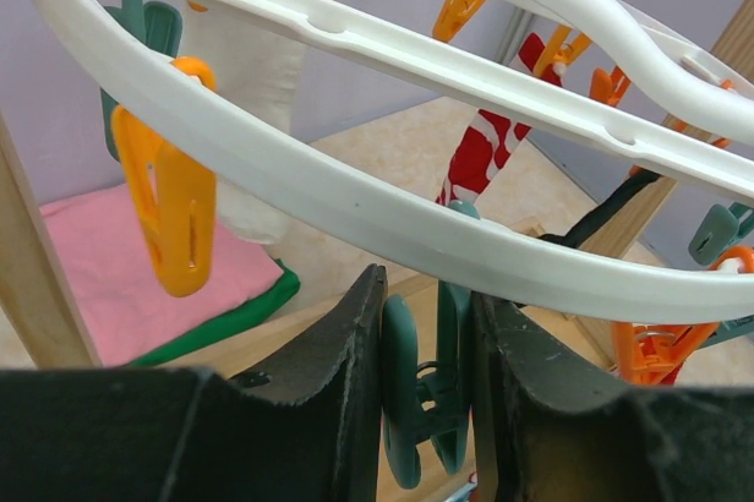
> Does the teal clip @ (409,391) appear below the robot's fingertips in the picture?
yes
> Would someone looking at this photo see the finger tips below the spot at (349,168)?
yes
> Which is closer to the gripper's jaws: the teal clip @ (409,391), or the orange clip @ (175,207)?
teal clip
